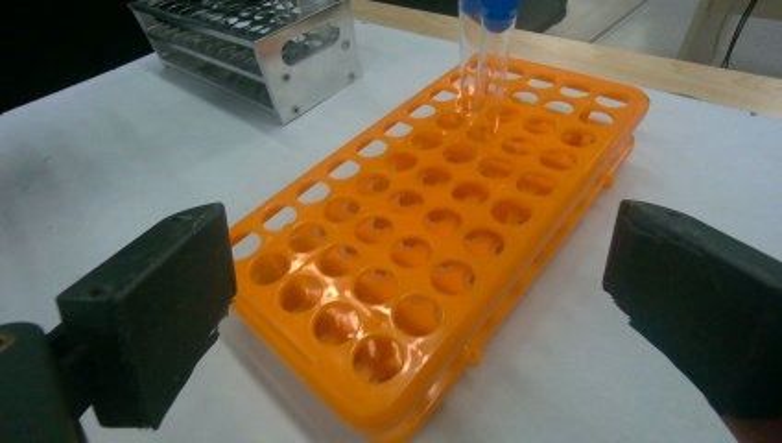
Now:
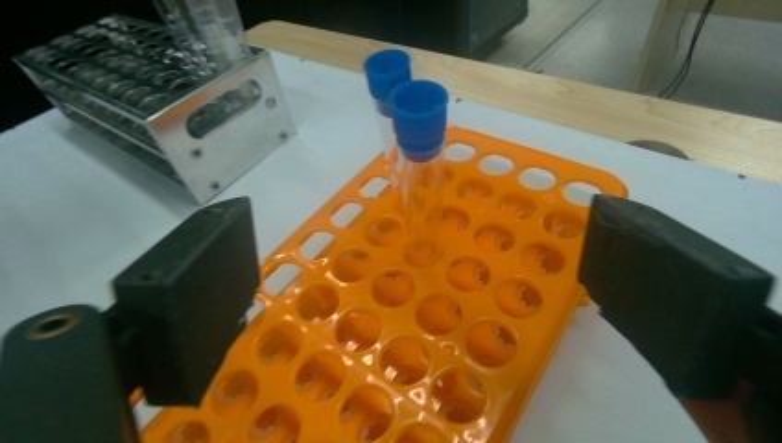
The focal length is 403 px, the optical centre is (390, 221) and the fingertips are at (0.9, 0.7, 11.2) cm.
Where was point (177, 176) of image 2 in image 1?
[268, 97]
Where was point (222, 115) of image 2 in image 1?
[307, 49]
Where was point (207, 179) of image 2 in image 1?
[291, 103]
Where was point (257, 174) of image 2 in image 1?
[329, 104]
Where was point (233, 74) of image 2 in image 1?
[321, 14]
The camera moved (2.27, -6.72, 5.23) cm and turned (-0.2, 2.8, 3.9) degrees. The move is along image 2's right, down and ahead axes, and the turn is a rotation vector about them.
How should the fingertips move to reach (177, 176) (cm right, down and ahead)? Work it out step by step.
Match in image 1: (268, 97)
Lens distortion: small
With the camera's turn undone = (268, 97) rotated by (0.2, -2.8, -3.9) degrees = (238, 103)
Shift in y = 103 - 176 = -73 px
Pixels from centre = 103 - 221 = -118 px
Depth = (focal length · move down - pixels from centre · move ahead) / shift = (403 · (-6.72) - (-118) · 5.23) / (-73) = (-2708.16 - (-617.14)) / (-73) = -2091.02 / (-73) = 28.6 cm
Right of the camera = (x - centre x) · depth / focal length = (177 - 390) · 28.6 / 403 = -15.1 cm
Down from the camera = (y - centre y) · depth / focal length = (176 - 221) · 28.6 / 403 = -3.2 cm
From the fingertips = (right, down, depth) - fingertips = (-15.1, -3.2, 28.6) - (0.9, 0.7, 11.2) = (-16.0, -3.9, 17.4) cm
If I closed now, would that point be between the fingertips? no
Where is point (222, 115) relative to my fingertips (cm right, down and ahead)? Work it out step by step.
Match in image 1: (307, 49)
Lens distortion: small
With the camera's turn undone = (307, 49) rotated by (0.2, -2.8, -3.9) degrees = (274, 52)
Shift in y = 52 - 115 = -63 px
Pixels from centre = 52 - 221 = -169 px
Depth = (focal length · move down - pixels from centre · move ahead) / shift = (403 · (-6.72) - (-169) · 5.23) / (-63) = (-2708.16 - (-883.87)) / (-63) = -1824.29 / (-63) = 29.0 cm
Right of the camera = (x - centre x) · depth / focal length = (222 - 390) · 29.0 / 403 = -12.1 cm
Down from the camera = (y - centre y) · depth / focal length = (115 - 221) · 29.0 / 403 = -7.6 cm
From the fingertips = (right, down, depth) - fingertips = (-12.1, -7.6, 29.0) - (0.9, 0.7, 11.2) = (-13.0, -8.3, 17.8) cm
If I closed now, would that point be between the fingertips? no
